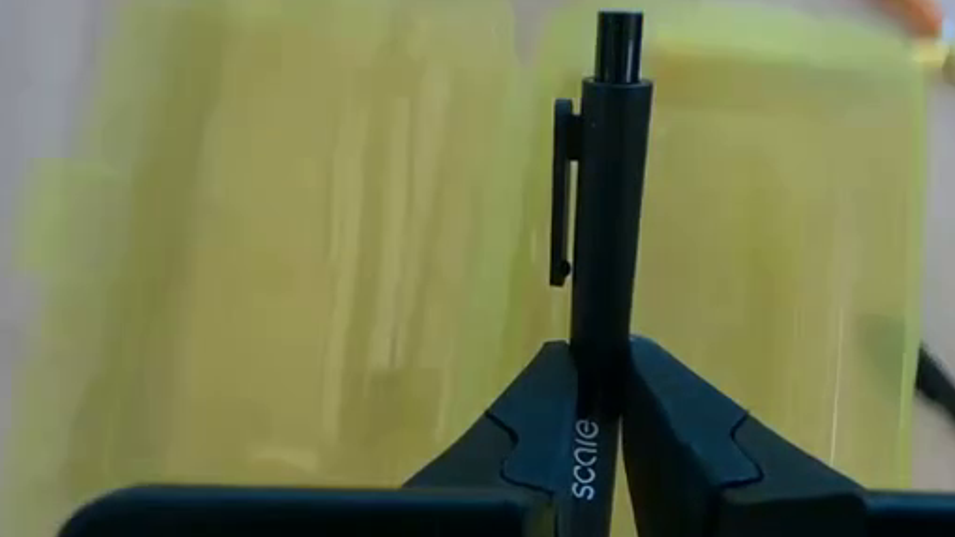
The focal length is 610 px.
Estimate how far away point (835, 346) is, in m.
0.247
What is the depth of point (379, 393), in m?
0.220
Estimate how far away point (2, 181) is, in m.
0.212
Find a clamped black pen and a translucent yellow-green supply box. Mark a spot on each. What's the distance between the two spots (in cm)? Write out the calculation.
Clamped black pen: at (605, 199), depth: about 8.5 cm
Translucent yellow-green supply box: at (297, 254), depth: about 22.3 cm
Gap across the image: about 9.6 cm
Depth gap = 22.3 - 8.5 = 13.8 cm
Total distance = sqrt(gap across the image^2 + depth gap^2) = sqrt(9.6^2 + 13.8^2) = 16.8 cm
